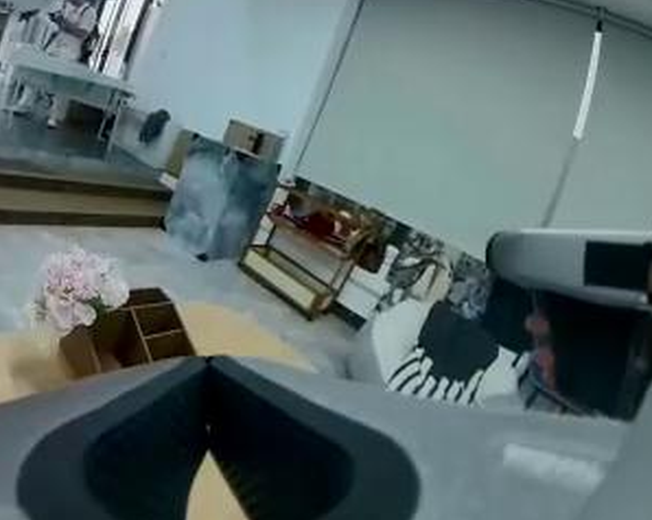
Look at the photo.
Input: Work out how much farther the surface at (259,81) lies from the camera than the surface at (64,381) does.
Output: 1.92 m
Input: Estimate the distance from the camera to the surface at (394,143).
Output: 2.25 m
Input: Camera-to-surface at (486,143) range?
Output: 2.07 m
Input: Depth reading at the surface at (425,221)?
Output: 2.27 m
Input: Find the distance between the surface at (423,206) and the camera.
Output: 2.26 m
